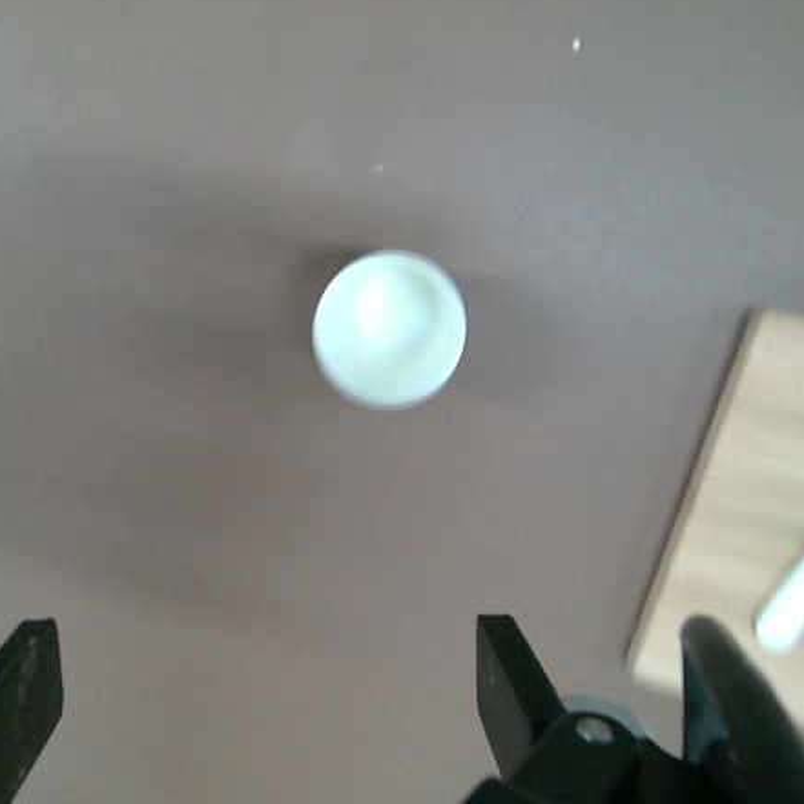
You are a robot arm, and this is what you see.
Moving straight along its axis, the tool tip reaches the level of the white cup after 22.2 cm.
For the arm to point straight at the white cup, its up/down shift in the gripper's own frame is 6.1 cm up.
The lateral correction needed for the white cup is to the right.
